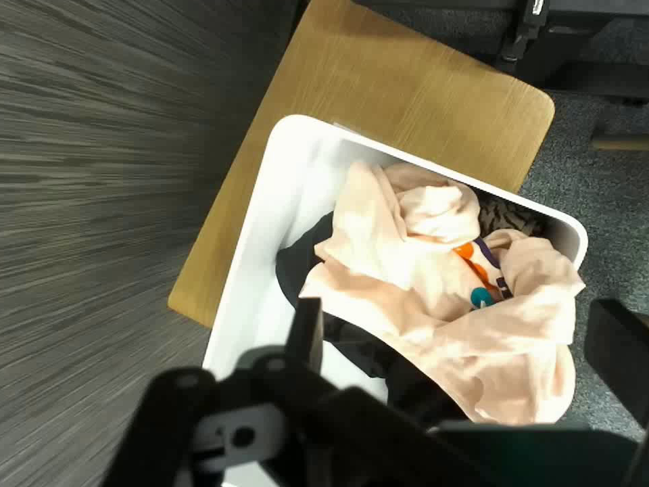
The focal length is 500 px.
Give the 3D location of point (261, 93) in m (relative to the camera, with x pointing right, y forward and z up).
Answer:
(-0.114, 0.930, 0.277)

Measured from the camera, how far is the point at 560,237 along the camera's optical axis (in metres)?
0.435

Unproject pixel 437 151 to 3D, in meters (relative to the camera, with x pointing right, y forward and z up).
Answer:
(0.133, 0.575, 0.109)

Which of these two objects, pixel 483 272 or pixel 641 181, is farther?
pixel 641 181

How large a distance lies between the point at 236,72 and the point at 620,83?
838 mm

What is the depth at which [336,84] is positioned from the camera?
0.587 meters

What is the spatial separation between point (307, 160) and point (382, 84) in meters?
0.126

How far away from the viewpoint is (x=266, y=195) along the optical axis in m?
0.472

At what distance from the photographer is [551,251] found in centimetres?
42.7

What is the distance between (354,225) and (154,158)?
30.8 centimetres

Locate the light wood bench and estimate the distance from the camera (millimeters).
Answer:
[428,108], 567 millimeters

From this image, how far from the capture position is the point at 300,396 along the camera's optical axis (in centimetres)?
10.3

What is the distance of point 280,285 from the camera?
1.985 ft

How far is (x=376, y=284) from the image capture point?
0.520m

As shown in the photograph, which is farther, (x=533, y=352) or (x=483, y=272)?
(x=483, y=272)

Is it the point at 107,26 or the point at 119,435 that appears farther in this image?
the point at 119,435

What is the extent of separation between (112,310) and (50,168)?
25.2cm

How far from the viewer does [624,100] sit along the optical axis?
1.099m
